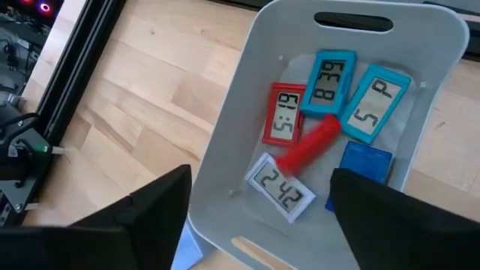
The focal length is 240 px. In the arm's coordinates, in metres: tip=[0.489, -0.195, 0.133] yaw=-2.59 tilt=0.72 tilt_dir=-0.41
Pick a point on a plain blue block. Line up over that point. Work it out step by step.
Plain blue block: pixel (358, 164)
Spot straight below the gripper: (315, 180)
Gap right in the image ~ 0.038 m
Gap up in the image ~ 0.012 m
Image right, in the arm's axes = (cos(yaw), sin(yaw)) = (cos(-2.59), sin(-2.59)) = (-0.852, -0.524)
Image up, in the arm's axes = (-sin(yaw), cos(yaw)) = (0.524, -0.852)
Move = gap right * image right + gap up * image up = 0.038 * (-0.852, -0.524) + 0.012 * (0.524, -0.852) = (-0.026, -0.030) m
New position = tip + move = (0.489, -0.195) + (-0.026, -0.030) = (0.463, -0.225) m
Length of the move = sqrt((-0.026)**2 + (-0.030)**2) = 0.040 m
Lined up to begin with (within 0.02 m)? 0.040 >= 0.02, so no
